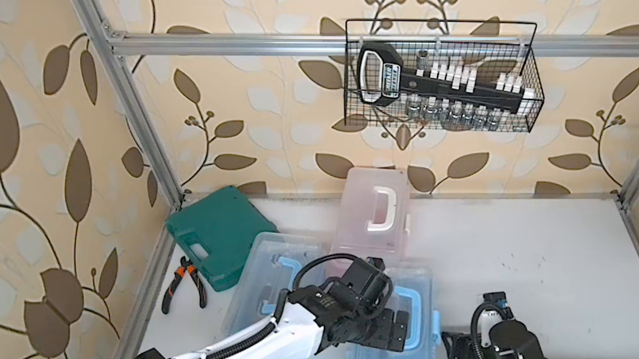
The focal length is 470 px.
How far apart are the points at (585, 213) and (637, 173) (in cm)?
16.2
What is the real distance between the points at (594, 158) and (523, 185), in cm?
17.9
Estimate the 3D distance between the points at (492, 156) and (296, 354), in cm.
79.8
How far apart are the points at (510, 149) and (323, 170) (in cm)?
46.4
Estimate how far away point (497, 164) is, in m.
1.183
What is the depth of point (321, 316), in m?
0.595
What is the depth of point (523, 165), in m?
1.182
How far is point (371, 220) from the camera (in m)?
1.015
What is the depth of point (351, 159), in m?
1.177
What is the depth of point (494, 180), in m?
1.222
